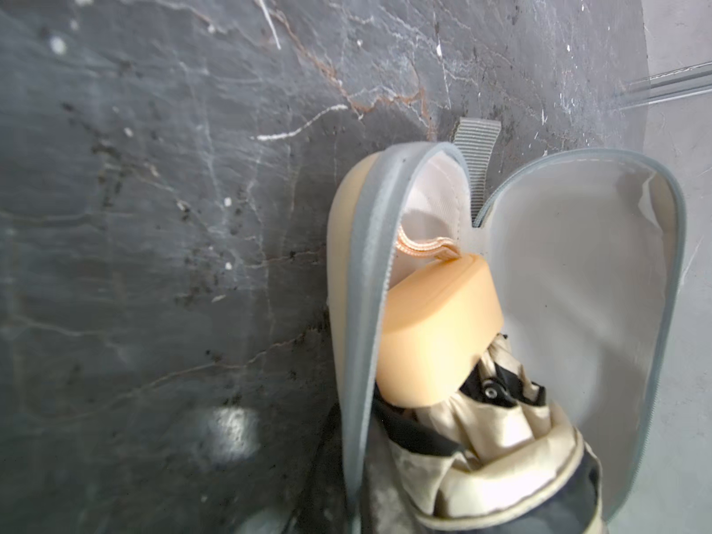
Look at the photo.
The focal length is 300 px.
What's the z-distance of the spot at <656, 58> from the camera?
Roughly 21.2 inches
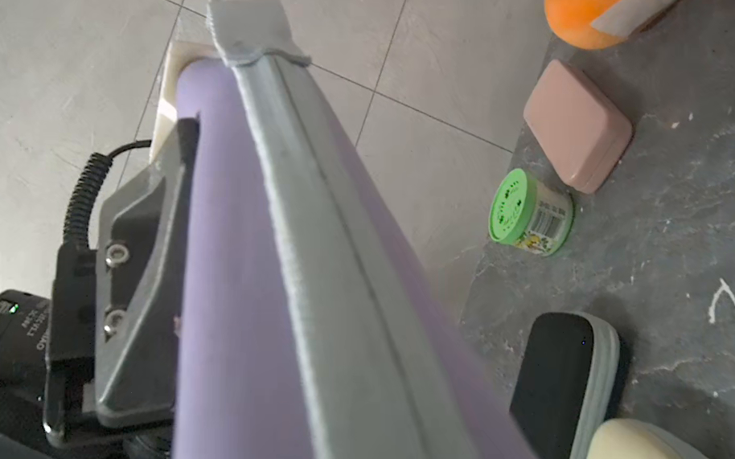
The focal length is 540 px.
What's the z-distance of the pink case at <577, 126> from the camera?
Roughly 18.2 inches
